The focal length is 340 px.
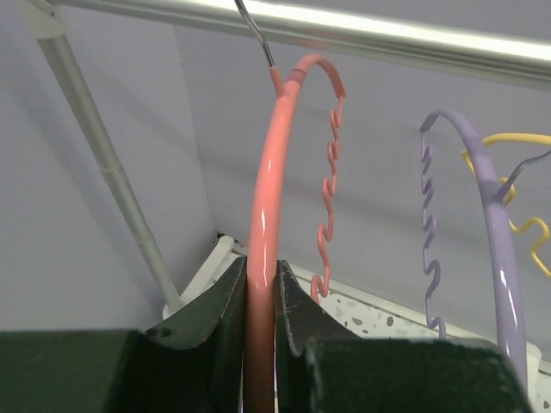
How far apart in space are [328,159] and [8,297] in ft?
1.417

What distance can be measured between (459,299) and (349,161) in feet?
1.075

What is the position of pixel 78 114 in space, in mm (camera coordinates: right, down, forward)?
(-181, -85, 297)

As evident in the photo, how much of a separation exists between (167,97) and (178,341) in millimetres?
493

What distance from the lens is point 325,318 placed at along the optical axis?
0.081 metres

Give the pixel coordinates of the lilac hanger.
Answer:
[499, 249]

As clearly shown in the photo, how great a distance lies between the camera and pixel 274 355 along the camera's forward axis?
107mm

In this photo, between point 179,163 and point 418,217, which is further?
point 179,163

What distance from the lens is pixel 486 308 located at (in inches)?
22.36

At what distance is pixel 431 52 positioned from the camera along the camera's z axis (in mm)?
150

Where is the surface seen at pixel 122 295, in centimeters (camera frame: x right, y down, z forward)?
(-25.8, 14.1, 54.4)

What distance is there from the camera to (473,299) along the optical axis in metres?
0.570

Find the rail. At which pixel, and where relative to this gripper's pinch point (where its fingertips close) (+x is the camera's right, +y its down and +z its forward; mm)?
(387, 34), offset (57, -105, 5)

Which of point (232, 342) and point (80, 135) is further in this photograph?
point (80, 135)

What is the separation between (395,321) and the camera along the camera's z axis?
2.050ft

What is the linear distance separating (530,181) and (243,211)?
469 millimetres

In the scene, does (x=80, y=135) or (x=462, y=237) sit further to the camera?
(x=462, y=237)

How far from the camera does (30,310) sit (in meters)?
0.397

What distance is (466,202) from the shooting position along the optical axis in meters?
0.452
